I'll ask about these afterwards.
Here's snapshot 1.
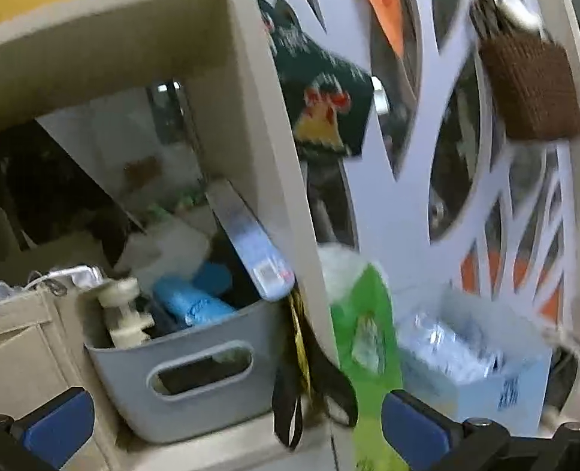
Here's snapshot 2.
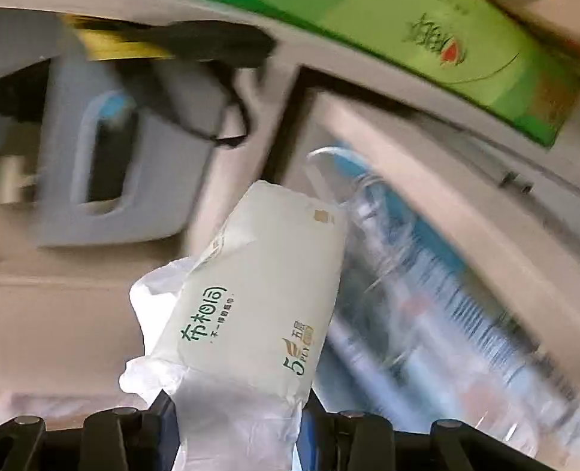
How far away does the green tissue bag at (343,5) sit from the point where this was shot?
0.317 m
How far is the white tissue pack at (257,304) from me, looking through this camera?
0.130 m
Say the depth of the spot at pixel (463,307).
0.213 m
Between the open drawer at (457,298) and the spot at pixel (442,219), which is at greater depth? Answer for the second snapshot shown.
the open drawer at (457,298)
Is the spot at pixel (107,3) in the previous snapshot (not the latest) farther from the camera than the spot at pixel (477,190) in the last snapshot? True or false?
true
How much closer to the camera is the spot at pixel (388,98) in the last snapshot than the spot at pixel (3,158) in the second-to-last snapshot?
0.386 m
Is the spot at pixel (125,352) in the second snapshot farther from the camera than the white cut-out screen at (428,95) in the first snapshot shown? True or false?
false
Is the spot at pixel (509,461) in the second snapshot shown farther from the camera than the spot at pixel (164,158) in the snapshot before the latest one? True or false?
false
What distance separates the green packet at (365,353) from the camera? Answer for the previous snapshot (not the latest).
0.450 m
